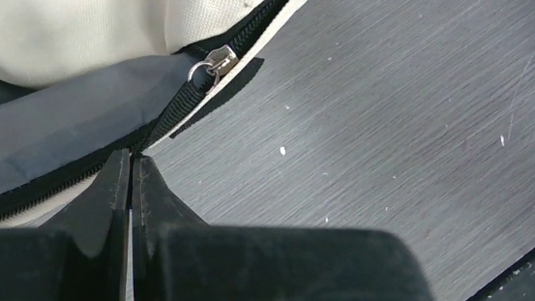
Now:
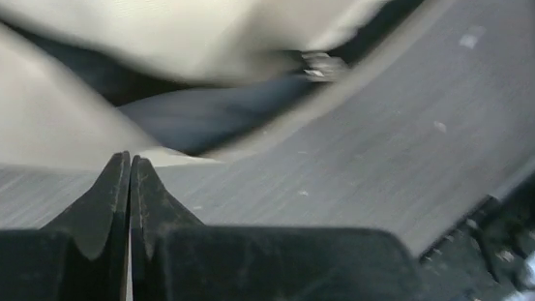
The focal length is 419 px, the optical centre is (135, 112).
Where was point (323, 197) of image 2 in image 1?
[352, 225]
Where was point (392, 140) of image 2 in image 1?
[439, 158]
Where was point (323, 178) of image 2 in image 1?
[352, 203]
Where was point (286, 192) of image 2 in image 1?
[307, 218]
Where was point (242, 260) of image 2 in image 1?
on the gripper
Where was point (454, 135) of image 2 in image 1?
[523, 150]
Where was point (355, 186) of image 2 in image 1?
[392, 211]
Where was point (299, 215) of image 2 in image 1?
hidden
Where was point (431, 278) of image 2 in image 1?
out of view
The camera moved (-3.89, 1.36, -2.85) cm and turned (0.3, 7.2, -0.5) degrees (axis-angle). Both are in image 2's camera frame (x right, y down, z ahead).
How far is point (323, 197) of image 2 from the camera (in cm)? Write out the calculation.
Match in image 1: (352, 225)
Lens distortion: small
Without the rotation = (352, 225) rotated by (-0.3, -7.2, 0.5) degrees = (288, 223)
Parallax in x = 288 - 323 = -35 px
Pixels from centre = 288 - 135 = 153 px
Depth = (focal length · move right - pixels from centre · move ahead) / parallax = (419 · (-3.89) - 153 · (-2.85)) / (-35) = (-1629.91 - (-436.05)) / (-35) = -1193.86 / (-35) = 34.1 cm
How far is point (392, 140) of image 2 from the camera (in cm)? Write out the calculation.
Match in image 1: (439, 158)
Lens distortion: small
Without the rotation = (439, 158) rotated by (-0.3, -7.2, 0.5) degrees = (365, 159)
Parallax in x = 365 - 392 = -27 px
Pixels from centre = 365 - 135 = 230 px
Depth = (focal length · move right - pixels from centre · move ahead) / parallax = (419 · (-3.89) - 230 · (-2.85)) / (-27) = (-1629.91 - (-655.5)) / (-27) = -974.41 / (-27) = 36.1 cm
